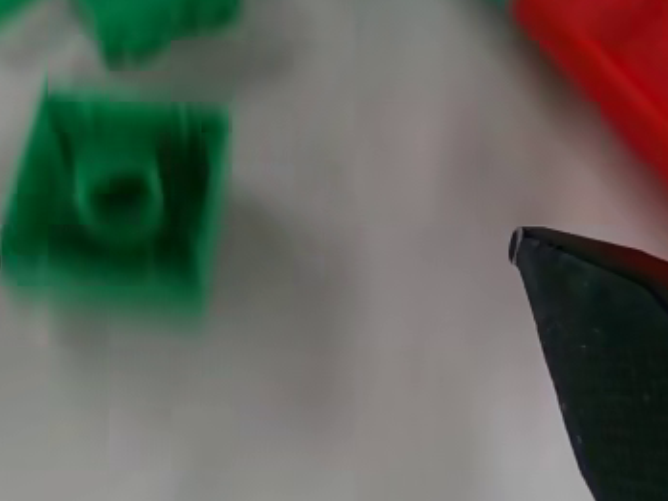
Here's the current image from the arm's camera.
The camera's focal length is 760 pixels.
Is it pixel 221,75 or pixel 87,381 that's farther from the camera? pixel 221,75
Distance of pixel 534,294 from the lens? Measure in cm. 10.3
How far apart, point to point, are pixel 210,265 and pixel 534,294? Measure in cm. 5.4
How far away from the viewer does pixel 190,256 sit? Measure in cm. 12.0
